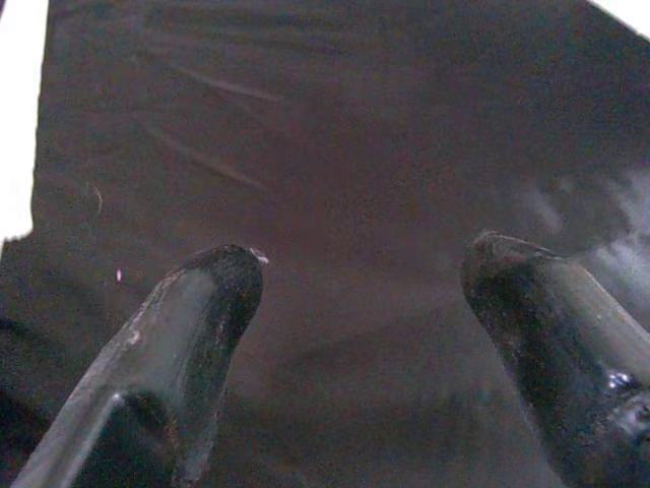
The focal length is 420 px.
Q1. depth of the spot at column 543, row 363
I need it in millimetres. Roughly is fine. Don't use digits.
A1. sixty-eight millimetres

Q2. Could you estimate how far the spot at column 475, row 258 is from the camera (millimetres)? Roughly is fine. Don't use digits.
A2. ninety-three millimetres

Q3. what is distance of the spot at column 223, row 308 to the camera
I need it in millimetres. Roughly is fine. Don't use digits.
A3. seventy-three millimetres

Q4. What's the camera depth reading for the spot at column 559, row 447 (millimetres)? Roughly is fine. Don't use digits.
A4. sixty-five millimetres

Q5. Any idea how far the spot at column 559, row 447 is from the spot at column 554, row 338 (millimetres)? Roughly is fine. Don't use digits.
A5. seventeen millimetres

Q6. Range to the spot at column 554, row 338 (millimetres)? Roughly is fine. Don't use digits.
A6. sixty-six millimetres

Q7. Tell me the distance between the camera and the spot at column 543, row 430. I need it in millimetres. Roughly is fine. Don't use digits.
A7. sixty-nine millimetres

Q8. From where this photo was taken, how far away is the spot at column 150, row 320 (millimetres)? Roughly is fine. Don't use digits.
A8. sixty-five millimetres

